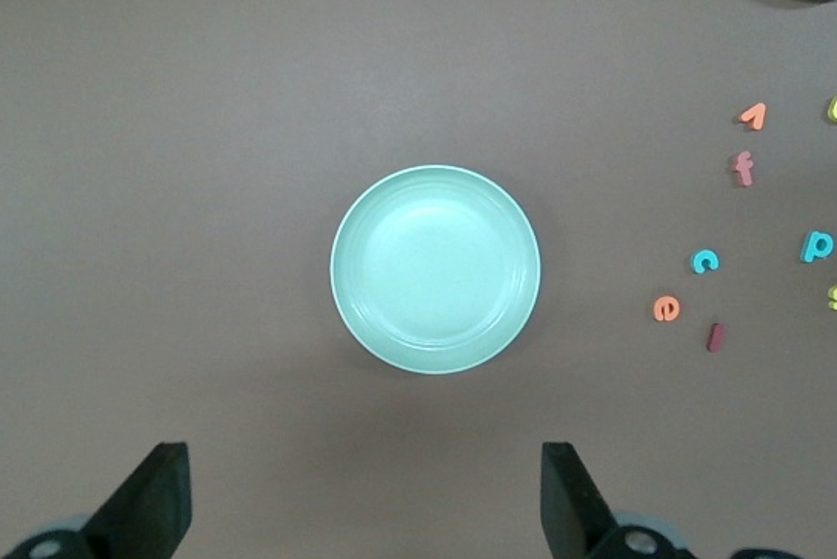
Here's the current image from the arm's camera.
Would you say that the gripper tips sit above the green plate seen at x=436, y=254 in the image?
No.
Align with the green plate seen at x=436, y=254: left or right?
That's right.
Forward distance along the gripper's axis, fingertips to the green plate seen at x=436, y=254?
417 millimetres forward.
